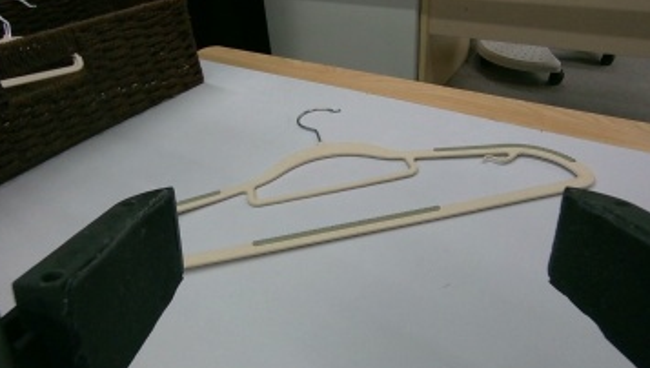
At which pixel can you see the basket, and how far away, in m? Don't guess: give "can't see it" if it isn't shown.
(79,86), 0.431 m
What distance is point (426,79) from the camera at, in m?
Around 1.597 m
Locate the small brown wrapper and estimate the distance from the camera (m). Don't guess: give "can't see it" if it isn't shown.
can't see it
